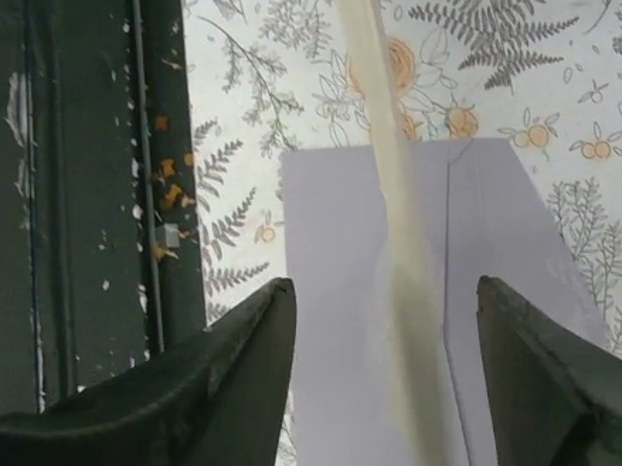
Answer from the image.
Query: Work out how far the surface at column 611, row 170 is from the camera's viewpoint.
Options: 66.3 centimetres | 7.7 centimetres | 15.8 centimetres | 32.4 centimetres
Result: 32.4 centimetres
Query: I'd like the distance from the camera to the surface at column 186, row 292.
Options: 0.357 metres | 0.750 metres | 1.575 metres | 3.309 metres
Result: 0.357 metres
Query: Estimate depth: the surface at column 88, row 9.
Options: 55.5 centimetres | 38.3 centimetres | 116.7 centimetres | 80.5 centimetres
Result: 38.3 centimetres
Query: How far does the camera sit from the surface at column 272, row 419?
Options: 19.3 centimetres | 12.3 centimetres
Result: 12.3 centimetres
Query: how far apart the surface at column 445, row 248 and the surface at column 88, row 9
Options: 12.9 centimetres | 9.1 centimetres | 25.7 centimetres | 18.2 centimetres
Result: 25.7 centimetres
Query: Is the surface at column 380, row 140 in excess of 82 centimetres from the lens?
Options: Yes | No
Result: No
